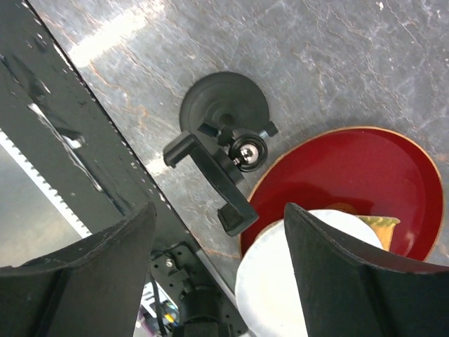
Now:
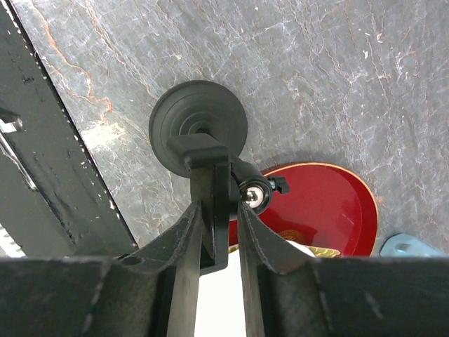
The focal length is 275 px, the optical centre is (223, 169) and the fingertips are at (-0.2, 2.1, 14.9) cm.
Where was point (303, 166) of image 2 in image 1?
[336, 135]
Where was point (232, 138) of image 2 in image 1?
[254, 119]
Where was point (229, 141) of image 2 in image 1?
[251, 122]
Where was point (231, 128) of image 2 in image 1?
[251, 109]
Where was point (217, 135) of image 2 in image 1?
[238, 118]
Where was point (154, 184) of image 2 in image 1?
[194, 174]
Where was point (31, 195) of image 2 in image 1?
[99, 196]
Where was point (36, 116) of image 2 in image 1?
[92, 131]
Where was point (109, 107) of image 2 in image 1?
[145, 113]
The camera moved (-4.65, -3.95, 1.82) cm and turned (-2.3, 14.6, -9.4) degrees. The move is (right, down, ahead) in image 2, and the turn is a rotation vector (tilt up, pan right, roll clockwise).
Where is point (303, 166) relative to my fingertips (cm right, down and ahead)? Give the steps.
In image 1: (336, 135)
Lens distortion: small
Corrected for the turn = (336, 135) rotated by (2.3, -14.6, 9.4) degrees = (265, 139)
Shift in x = 265 - 303 = -38 px
Pixels from centre = 265 - 223 = 42 px
Depth = (focal length * move right - pixels from centre * move ahead) / shift = (275 * (-4.65) - 42 * 1.82) / (-38) = (-1278.75 - 76.44) / (-38) = -1355.19 / (-38) = 35.7 cm
Right of the camera = (x - centre x) * depth / focal length = (303 - 223) * 35.7 / 275 = 10.4 cm
Down from the camera = (y - centre y) * depth / focal length = (166 - 169) * 35.7 / 275 = -0.4 cm
From the fingertips = (right, down, depth) - fingertips = (10.4, -0.4, 35.7) - (-0.2, 2.1, 14.9) = (10.6, -2.5, 20.8) cm
Between the fingers? no
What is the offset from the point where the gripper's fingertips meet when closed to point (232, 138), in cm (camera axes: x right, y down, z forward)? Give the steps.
In image 1: (254, 119)
Lens distortion: small
Corrected for the turn = (254, 119) rotated by (2.3, -14.6, 9.4) degrees = (193, 108)
Shift in x = 193 - 232 = -39 px
Pixels from centre = 193 - 223 = -30 px
Depth = (focal length * move right - pixels from centre * move ahead) / shift = (275 * (-4.65) - (-30) * 1.82) / (-39) = (-1278.75 - (-54.6)) / (-39) = -1224.15 / (-39) = 31.4 cm
Right of the camera = (x - centre x) * depth / focal length = (232 - 223) * 31.4 / 275 = 1.0 cm
Down from the camera = (y - centre y) * depth / focal length = (138 - 169) * 31.4 / 275 = -3.5 cm
From the fingertips = (right, down, depth) - fingertips = (1.0, -3.5, 31.4) - (-0.2, 2.1, 14.9) = (1.2, -5.6, 16.5) cm
Between the fingers? no
